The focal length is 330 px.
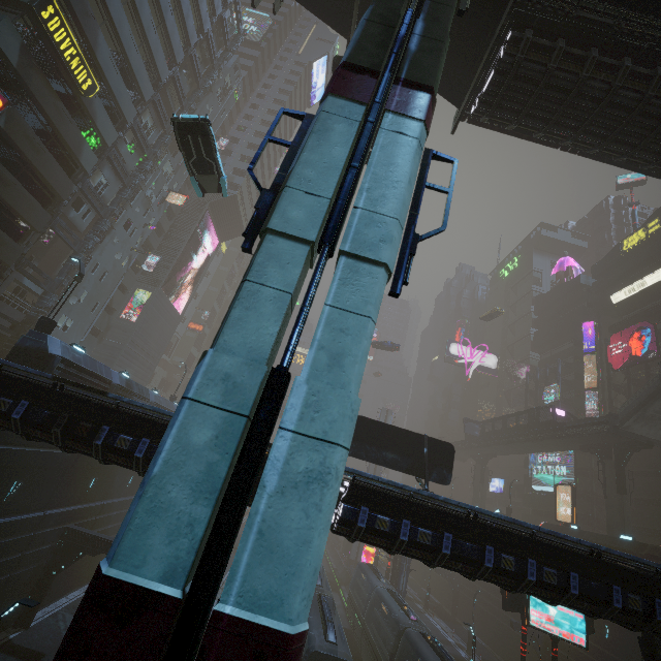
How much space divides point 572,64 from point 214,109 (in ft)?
150

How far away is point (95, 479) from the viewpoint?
21.5 meters

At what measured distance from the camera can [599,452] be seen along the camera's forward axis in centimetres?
3538

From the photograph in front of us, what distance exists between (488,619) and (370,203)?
173 feet

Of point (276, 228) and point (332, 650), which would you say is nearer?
point (276, 228)

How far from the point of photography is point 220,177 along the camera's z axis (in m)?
16.7

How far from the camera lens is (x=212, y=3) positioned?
33938 mm

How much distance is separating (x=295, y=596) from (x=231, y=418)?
1.91 metres

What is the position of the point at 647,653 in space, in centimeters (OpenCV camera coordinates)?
(1128, 1150, 1177)

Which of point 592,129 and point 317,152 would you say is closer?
point 317,152

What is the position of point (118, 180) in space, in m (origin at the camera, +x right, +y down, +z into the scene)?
(-20.79, -14.72, 32.38)

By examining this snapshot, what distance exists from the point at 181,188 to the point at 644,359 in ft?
206

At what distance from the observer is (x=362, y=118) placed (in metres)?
6.23

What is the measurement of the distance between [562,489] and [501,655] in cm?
2246

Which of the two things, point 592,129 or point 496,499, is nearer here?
point 592,129

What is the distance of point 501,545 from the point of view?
1044 centimetres

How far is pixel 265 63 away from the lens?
5984 cm

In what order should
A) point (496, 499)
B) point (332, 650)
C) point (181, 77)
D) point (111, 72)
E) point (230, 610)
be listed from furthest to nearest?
1. point (496, 499)
2. point (181, 77)
3. point (111, 72)
4. point (332, 650)
5. point (230, 610)

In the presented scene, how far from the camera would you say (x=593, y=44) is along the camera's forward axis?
504 inches

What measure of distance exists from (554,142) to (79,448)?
78.9 ft

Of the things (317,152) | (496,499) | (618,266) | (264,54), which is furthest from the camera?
(496,499)

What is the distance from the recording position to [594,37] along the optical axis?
12.6m

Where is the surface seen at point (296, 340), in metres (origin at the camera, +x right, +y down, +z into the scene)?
(-0.45, 0.13, 4.45)
